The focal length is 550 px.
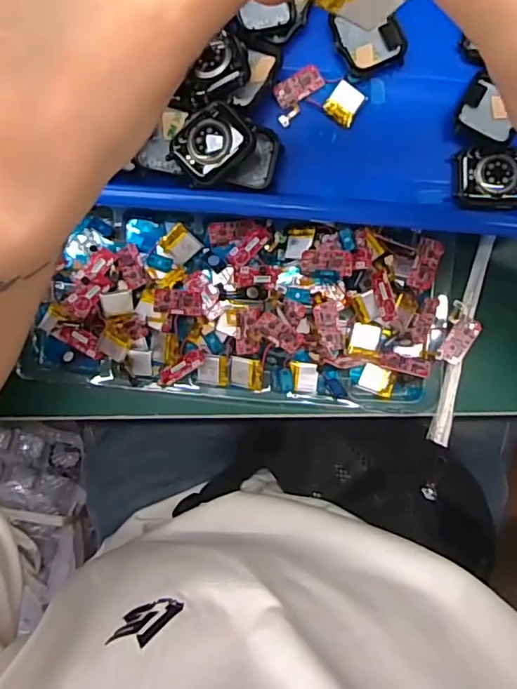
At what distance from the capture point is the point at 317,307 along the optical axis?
12.86 inches

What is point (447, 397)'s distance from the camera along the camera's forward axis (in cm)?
33.7

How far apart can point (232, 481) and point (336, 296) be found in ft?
0.77

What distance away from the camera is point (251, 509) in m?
0.42

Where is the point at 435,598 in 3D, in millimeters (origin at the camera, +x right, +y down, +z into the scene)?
(95, 136, 295)

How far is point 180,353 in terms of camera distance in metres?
0.34

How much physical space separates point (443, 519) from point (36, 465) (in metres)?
0.67

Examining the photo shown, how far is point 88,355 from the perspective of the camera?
341 mm

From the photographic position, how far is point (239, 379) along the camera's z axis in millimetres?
335

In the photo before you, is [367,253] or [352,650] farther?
[367,253]

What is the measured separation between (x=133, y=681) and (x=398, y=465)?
284mm

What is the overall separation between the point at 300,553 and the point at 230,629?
103 millimetres

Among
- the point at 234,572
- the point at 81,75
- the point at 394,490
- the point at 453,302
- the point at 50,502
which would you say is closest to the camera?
the point at 81,75

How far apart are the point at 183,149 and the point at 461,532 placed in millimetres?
342

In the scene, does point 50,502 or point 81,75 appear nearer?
point 81,75

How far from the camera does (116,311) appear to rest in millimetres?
330

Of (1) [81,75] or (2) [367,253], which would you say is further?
(2) [367,253]

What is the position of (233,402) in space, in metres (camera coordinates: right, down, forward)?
(-0.016, 0.037, 0.348)

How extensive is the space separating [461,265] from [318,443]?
7.84 inches

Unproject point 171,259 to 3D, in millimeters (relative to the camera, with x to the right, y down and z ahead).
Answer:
(-52, -51, 331)

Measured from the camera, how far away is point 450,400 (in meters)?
0.34

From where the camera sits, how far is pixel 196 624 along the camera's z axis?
258mm

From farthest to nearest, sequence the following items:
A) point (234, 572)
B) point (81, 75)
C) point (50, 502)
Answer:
point (50, 502), point (234, 572), point (81, 75)
